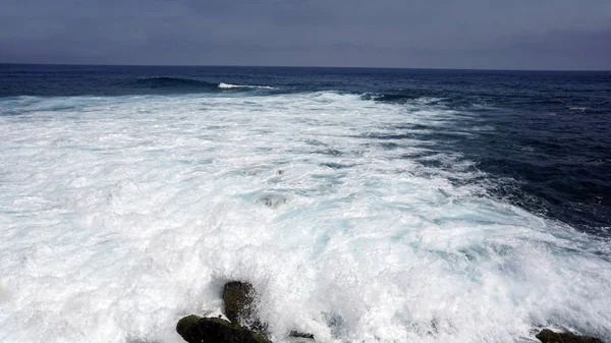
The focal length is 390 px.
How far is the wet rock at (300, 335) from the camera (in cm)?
553.5
